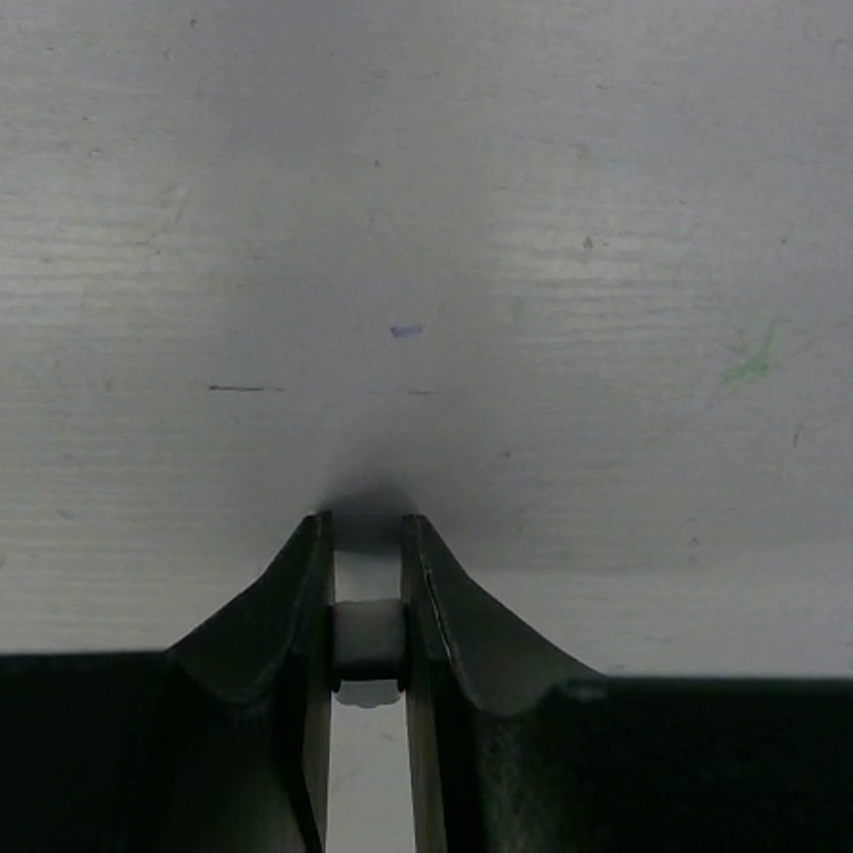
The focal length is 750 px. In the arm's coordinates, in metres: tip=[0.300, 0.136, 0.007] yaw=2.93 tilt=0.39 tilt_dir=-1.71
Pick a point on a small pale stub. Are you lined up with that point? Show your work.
Small pale stub: pixel (368, 694)
Where the gripper would land: (368, 497)
Gap right in the image ≈ 0.002 m
Gap up in the image ≈ -0.012 m
Image right, in the arm's axes = (cos(yaw), sin(yaw)) = (cos(2.93), sin(2.93)) = (-0.978, 0.210)
Image up, in the arm's axes = (-sin(yaw), cos(yaw)) = (-0.210, -0.978)
Move = gap right * image right + gap up * image up = 0.002 * (-0.978, 0.210) + (-0.012) * (-0.210, -0.978) = (0.001, 0.012) m
New position = tip + move = (0.300, 0.136) + (0.001, 0.012) = (0.301, 0.148) m
Length of the move = sqrt(0.001^2 + 0.012^2) = 0.012 m
Lined up (within 0.02 m)? 0.012 < 0.02, so yes
